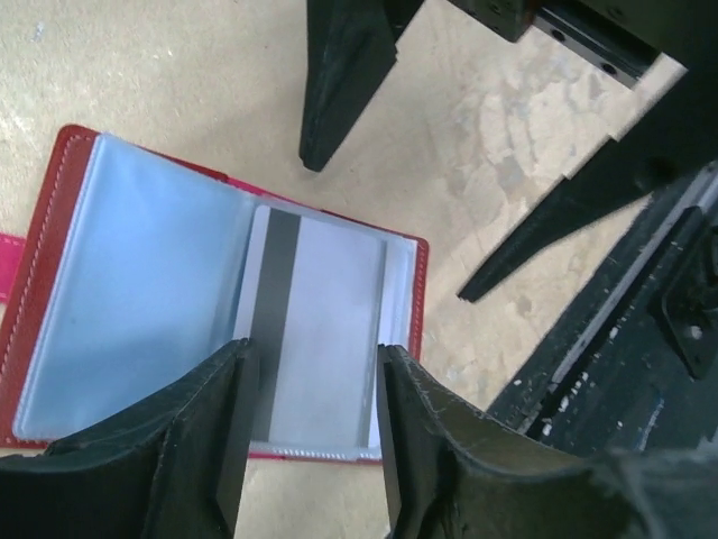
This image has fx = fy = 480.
Range to the spot at pixel (716, 96), in inches? Round it. Spell it out.
=> four inches
Please tell me the depth of the spot at pixel (177, 87) as seen from the camera. In inches, please. Round it. Spell it out.
=> seven inches
what is distance of the spot at pixel (594, 235) to the camera
In inches, please. Round it. Spell it out.
=> thirteen inches
